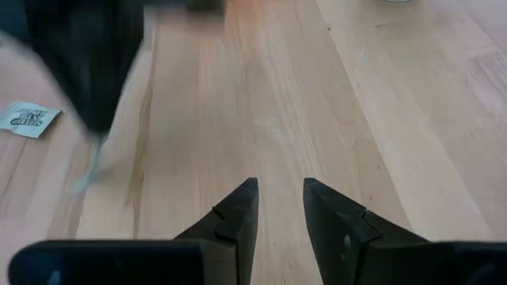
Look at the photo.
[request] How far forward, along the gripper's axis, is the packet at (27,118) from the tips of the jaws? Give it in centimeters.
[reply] 14.6
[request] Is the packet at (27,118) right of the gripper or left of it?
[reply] left
